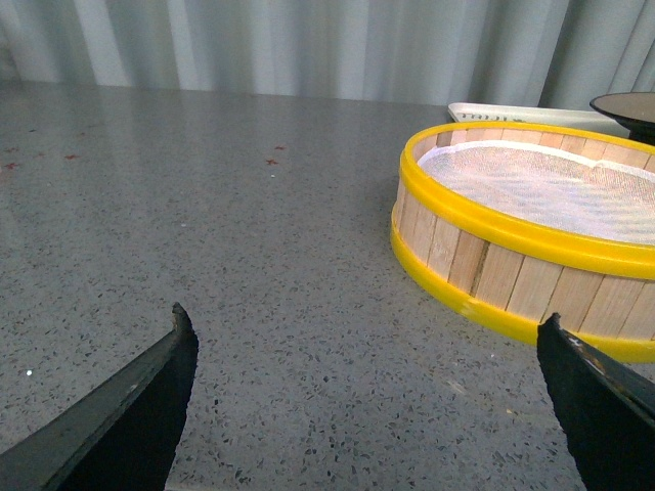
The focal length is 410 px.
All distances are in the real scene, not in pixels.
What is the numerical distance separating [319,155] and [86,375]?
33.7 cm

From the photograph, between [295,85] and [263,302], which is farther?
[295,85]

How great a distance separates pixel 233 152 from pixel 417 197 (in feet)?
0.91

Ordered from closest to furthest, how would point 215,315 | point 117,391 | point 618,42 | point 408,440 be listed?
point 117,391 → point 408,440 → point 215,315 → point 618,42

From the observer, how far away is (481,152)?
0.36 m

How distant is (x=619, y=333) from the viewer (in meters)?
0.20

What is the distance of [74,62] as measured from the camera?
2.402 feet

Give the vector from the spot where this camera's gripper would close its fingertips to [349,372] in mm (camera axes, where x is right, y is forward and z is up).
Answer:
(2, 96, -37)

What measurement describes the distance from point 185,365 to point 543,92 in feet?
2.69

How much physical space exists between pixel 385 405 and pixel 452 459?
3.5 cm

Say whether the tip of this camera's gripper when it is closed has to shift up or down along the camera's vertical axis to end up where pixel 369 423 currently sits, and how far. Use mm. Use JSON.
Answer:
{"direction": "down", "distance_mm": 53}

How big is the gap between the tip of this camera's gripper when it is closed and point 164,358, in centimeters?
4.6

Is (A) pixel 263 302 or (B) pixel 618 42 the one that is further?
(B) pixel 618 42

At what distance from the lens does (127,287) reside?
0.25 meters

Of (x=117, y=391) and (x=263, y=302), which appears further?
(x=263, y=302)

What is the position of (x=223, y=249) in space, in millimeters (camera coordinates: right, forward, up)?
(-73, 288, 2)

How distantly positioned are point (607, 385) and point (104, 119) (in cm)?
63.4

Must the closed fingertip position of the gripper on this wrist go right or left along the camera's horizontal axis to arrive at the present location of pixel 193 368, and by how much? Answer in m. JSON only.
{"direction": "left", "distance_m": 0.040}

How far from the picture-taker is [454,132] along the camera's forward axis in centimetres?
34.8

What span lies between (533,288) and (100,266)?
25.8 cm

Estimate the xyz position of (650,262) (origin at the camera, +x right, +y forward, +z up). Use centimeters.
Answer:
(14.4, 18.0, -0.5)

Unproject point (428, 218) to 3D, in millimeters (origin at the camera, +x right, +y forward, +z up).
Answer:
(59, 239, 20)

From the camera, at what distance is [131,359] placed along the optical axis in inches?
7.83

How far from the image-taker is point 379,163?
45.1cm

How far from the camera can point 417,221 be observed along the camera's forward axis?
25.1 cm

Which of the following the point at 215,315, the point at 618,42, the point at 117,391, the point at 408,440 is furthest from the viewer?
the point at 618,42

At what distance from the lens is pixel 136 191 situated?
363 millimetres
